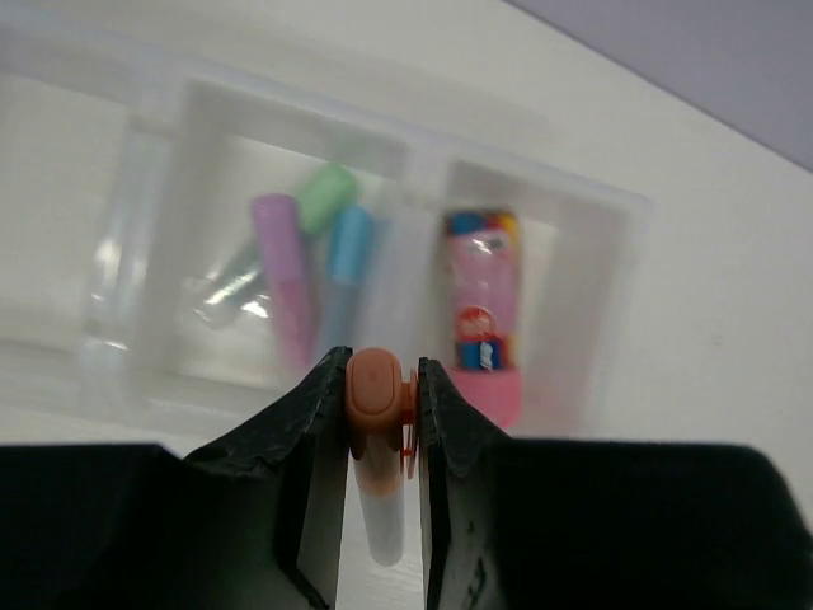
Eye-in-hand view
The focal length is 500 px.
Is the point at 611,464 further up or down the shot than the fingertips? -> down
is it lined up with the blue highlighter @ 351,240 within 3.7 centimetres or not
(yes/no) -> no
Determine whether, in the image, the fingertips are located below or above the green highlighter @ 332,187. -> below
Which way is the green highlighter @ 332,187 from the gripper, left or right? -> left
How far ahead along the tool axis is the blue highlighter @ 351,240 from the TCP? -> roughly 12.9 centimetres
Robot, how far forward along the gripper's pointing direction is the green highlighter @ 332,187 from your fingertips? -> roughly 15.8 centimetres
